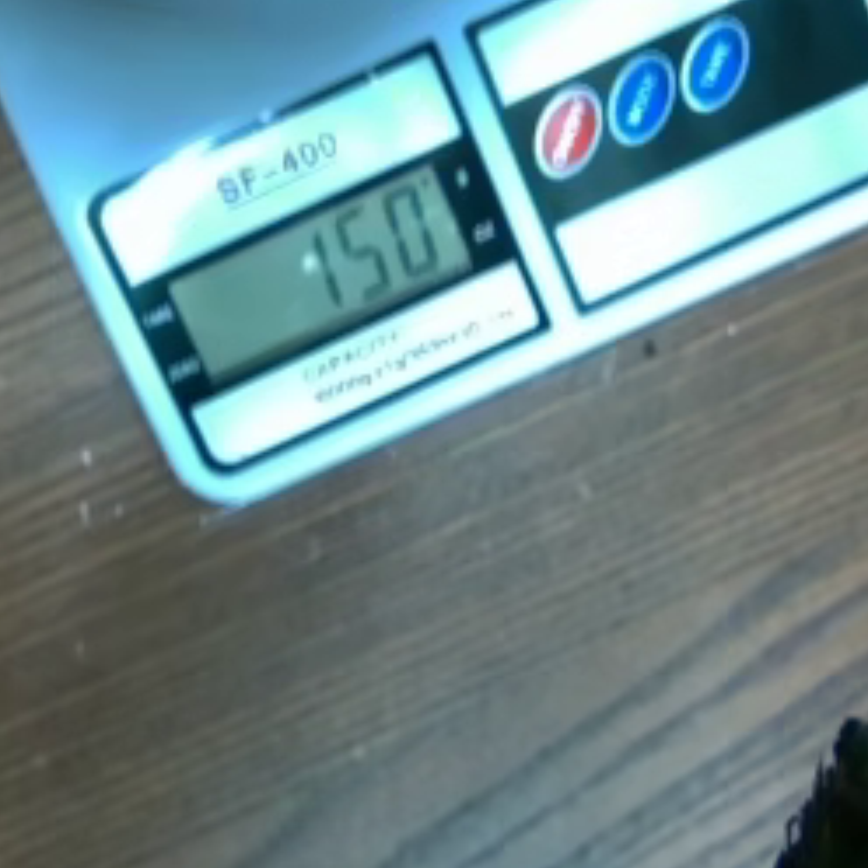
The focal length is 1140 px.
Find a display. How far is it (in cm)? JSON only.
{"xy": [369, 253], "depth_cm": 20.5}
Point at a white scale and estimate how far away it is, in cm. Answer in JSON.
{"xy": [414, 159], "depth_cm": 20.3}
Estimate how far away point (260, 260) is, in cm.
20.5
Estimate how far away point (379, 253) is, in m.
0.206
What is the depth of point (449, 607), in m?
0.226
